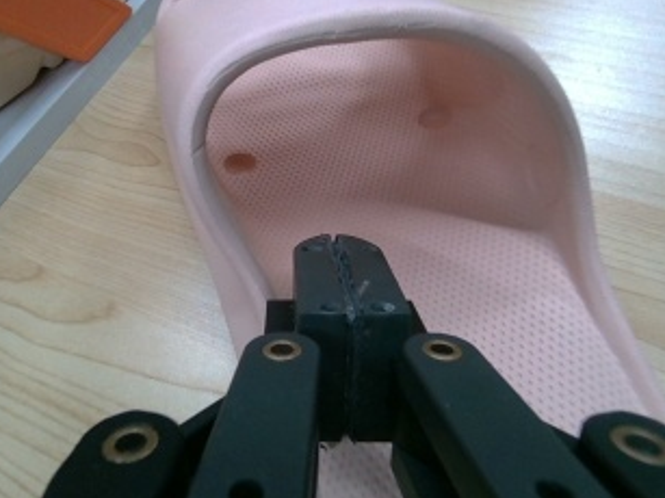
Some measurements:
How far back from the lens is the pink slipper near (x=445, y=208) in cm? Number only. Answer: 15.7
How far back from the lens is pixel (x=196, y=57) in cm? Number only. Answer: 7.9
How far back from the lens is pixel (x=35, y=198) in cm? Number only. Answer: 17.5
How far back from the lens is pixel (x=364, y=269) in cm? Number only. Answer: 9.3
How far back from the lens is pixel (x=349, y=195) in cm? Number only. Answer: 16.3
